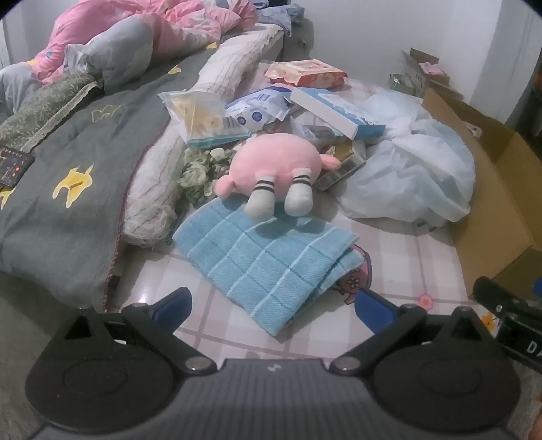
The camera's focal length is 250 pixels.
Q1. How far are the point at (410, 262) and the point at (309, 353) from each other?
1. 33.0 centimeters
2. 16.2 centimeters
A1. 2

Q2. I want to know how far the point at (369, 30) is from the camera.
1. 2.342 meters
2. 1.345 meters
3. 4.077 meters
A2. 2

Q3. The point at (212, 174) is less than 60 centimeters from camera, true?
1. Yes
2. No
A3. 1

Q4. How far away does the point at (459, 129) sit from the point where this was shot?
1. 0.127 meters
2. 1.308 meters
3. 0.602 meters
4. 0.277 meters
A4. 4

